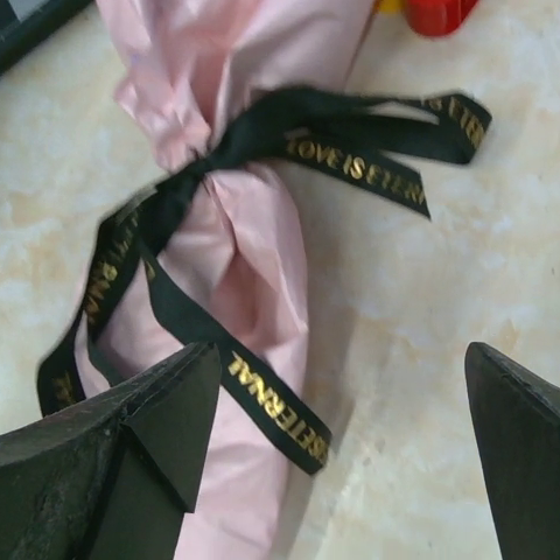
Quick one: depth of the pink paper seen at (x=211, y=51)?
(1) 16.4 cm
(2) 24.3 cm
(2) 24.3 cm
In this image, how far are the gripper's fingertips from the black gold-lettered ribbon seen at (x=328, y=131)?
(1) 4.5 cm
(2) 9.4 cm
(3) 19.6 cm
(3) 19.6 cm
To get my fingers lined up with the pink paper seen at (x=211, y=51), which way and how far do I move sideways?
(1) 6.3 cm to the right
(2) 6.3 cm to the left
(2) 6.3 cm to the left
